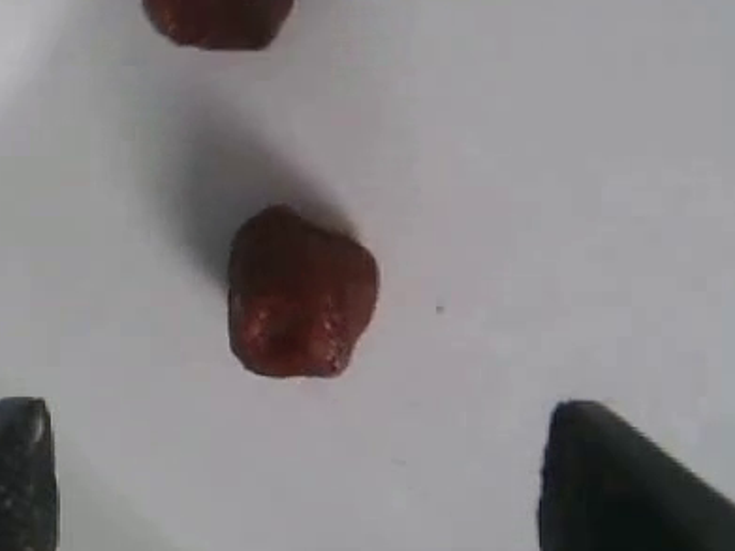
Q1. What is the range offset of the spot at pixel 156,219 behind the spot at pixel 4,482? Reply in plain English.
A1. Close to 2.8 inches.

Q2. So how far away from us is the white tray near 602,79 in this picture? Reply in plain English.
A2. 6.0 inches.

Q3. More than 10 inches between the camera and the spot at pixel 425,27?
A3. no

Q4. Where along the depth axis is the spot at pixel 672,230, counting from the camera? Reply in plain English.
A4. Maybe 6.3 inches.

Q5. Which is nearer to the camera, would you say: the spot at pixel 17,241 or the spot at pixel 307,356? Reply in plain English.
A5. The spot at pixel 307,356 is the nearer one.

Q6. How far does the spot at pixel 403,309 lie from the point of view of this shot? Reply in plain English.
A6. About 6.7 inches from the camera.

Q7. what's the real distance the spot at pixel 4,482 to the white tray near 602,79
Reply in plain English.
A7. approx 4.2 inches

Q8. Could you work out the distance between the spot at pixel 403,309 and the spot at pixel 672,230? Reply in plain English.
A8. Roughly 1.9 inches in a straight line.

